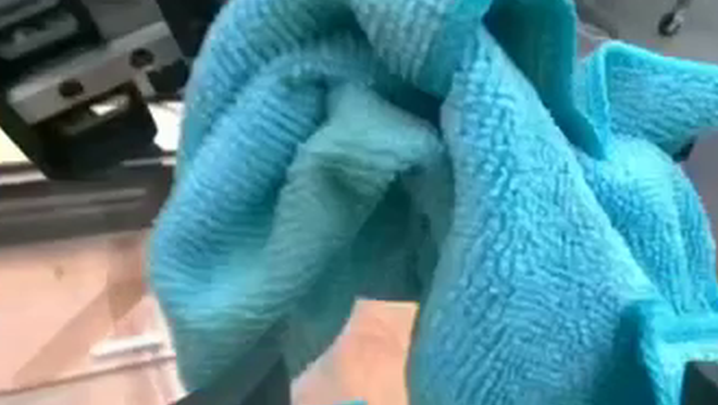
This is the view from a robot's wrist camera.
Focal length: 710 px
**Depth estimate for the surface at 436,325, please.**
Maybe 10.8 centimeters.

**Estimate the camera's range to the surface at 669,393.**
Depth: 10.3 centimeters.

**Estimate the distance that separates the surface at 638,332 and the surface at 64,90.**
Best guess: 15.6 centimeters.

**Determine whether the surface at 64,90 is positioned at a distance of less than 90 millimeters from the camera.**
Nope.

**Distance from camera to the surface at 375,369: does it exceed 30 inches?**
Nope.

